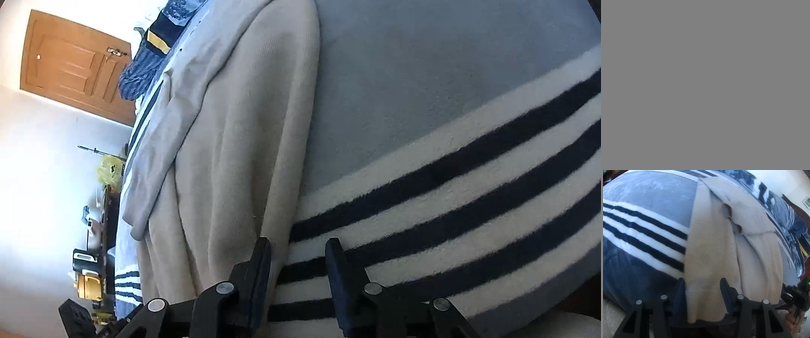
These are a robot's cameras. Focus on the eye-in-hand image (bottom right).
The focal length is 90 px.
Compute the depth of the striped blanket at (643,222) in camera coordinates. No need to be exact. 12 cm
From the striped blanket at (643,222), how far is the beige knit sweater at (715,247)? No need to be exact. 14 cm
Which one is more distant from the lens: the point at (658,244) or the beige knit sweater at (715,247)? the beige knit sweater at (715,247)
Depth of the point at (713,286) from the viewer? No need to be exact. 13 cm
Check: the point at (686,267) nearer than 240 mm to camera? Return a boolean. true
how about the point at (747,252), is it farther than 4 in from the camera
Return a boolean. true
